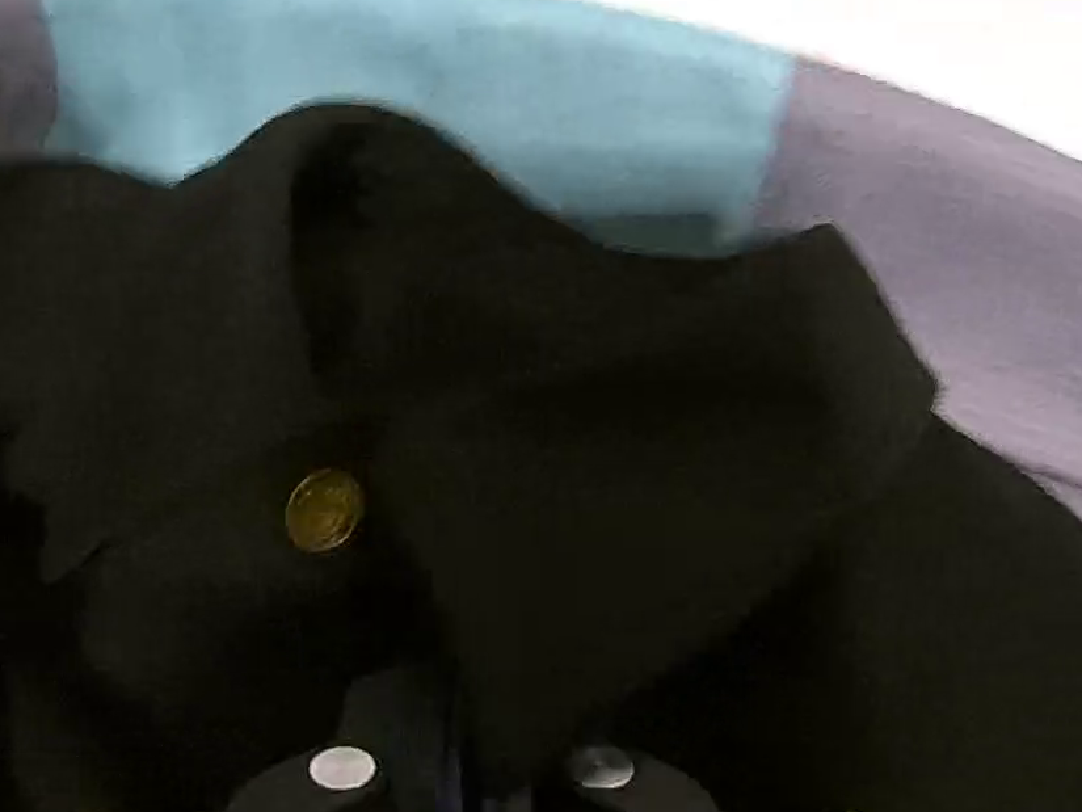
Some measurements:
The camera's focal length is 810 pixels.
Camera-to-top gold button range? 0.118 m
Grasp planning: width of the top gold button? 0.013 m
